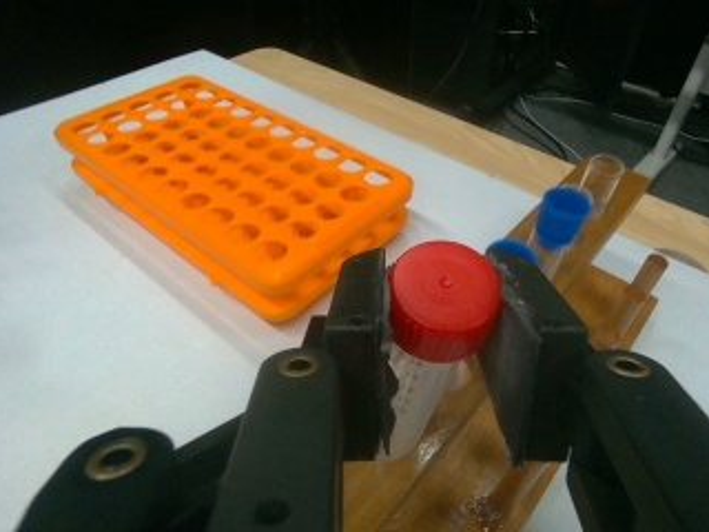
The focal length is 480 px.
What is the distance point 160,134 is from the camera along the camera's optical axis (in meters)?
0.351

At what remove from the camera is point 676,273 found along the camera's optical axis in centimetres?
30.6

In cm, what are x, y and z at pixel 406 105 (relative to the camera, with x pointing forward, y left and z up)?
(52.1, -5.8, 17.5)

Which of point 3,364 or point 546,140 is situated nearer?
point 3,364

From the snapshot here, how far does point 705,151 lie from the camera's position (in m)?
1.547

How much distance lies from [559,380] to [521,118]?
1.864 m

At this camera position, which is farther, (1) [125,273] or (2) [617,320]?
(1) [125,273]

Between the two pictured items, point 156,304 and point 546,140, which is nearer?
point 156,304

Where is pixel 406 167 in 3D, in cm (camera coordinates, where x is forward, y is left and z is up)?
(40.0, -4.4, 8.2)

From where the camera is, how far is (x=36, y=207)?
0.371 m

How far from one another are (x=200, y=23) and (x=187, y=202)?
120.9 centimetres

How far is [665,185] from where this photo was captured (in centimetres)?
142.4

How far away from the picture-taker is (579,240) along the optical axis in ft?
0.673

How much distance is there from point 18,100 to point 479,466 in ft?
3.646

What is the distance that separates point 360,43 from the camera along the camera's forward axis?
153.6 cm

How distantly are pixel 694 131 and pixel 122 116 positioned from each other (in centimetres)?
190.1

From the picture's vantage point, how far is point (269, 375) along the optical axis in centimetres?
6.8
